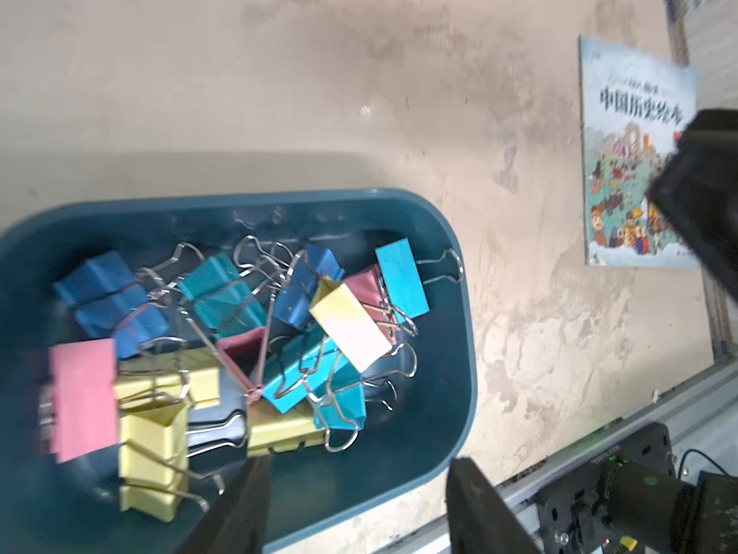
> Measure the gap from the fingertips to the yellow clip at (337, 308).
Roughly 4.6 inches
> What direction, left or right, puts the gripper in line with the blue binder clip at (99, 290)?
Left
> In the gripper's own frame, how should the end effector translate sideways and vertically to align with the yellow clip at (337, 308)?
0.6 inches left; 1.0 inches down
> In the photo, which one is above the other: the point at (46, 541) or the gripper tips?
The gripper tips
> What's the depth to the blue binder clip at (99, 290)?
Roughly 7.2 inches
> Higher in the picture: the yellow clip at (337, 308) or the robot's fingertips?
The yellow clip at (337, 308)
